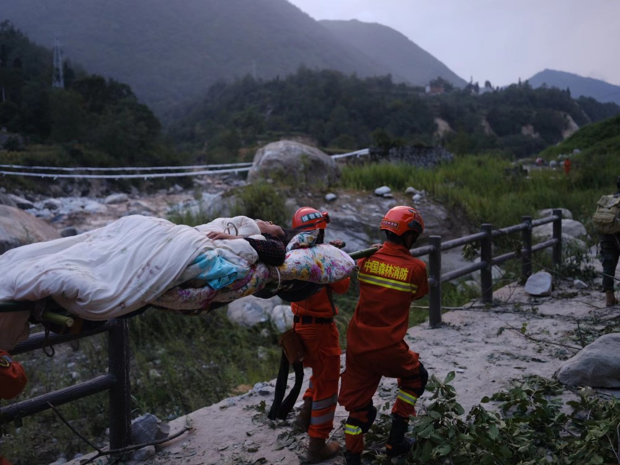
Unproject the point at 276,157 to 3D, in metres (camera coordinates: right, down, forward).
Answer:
(-0.73, -1.64, 12.16)

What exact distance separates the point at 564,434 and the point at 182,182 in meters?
18.2

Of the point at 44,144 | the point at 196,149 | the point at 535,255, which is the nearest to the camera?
the point at 535,255

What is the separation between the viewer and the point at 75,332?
2.70m

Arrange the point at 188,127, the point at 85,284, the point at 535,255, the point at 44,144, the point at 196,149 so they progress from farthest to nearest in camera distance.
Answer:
the point at 188,127 → the point at 196,149 → the point at 44,144 → the point at 535,255 → the point at 85,284

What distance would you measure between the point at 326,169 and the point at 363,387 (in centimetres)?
956

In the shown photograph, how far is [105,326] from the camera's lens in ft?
11.7

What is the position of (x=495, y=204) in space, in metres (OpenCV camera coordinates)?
(4.10, -0.62, 12.20)

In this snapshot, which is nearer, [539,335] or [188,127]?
[539,335]

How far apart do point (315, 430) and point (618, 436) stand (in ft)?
5.56

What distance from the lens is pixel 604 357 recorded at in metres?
4.14

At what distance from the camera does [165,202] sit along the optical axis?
1275 cm

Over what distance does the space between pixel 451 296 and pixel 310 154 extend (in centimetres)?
518

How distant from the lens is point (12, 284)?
2.28 m

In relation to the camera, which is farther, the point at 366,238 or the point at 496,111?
the point at 496,111

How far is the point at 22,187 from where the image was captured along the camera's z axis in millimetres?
13641

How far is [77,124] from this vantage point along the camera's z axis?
20062mm

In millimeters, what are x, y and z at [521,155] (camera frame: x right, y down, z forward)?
(14315, -5219, 37406)

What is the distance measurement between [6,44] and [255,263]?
102 ft

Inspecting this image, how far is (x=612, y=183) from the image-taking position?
15203mm

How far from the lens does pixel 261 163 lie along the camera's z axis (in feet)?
39.6

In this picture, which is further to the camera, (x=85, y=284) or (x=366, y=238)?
(x=366, y=238)

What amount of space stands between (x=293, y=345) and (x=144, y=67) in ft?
262
